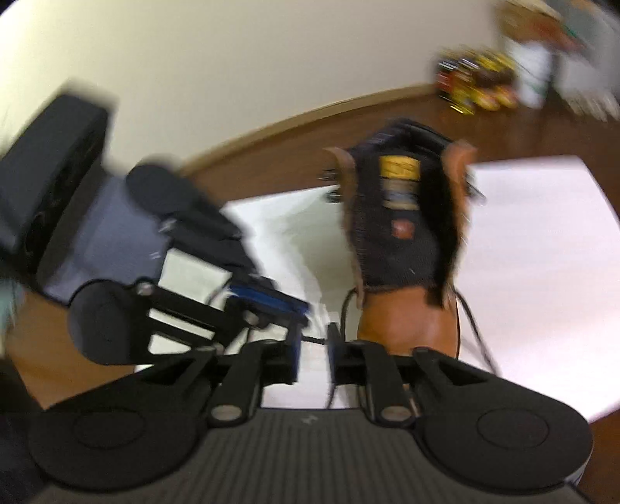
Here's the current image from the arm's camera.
When the surface at (516, 381) and the surface at (264, 106) are compared by distance to the camera, the closer is the surface at (516, 381).
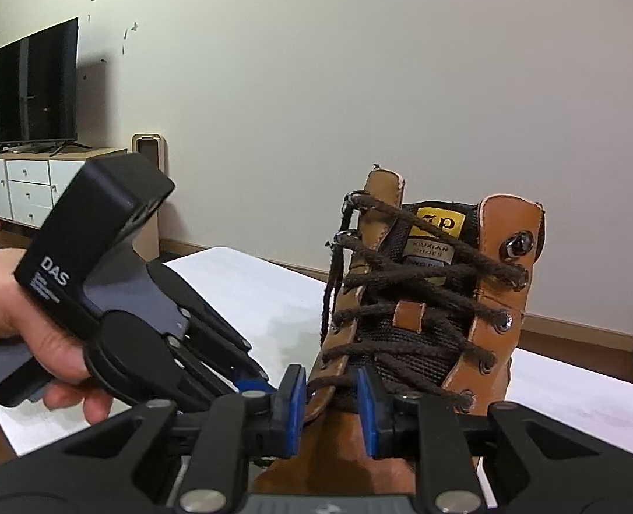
When the surface at (548, 296) and the surface at (78, 311) are compared by distance to the camera, the closer is the surface at (78, 311).
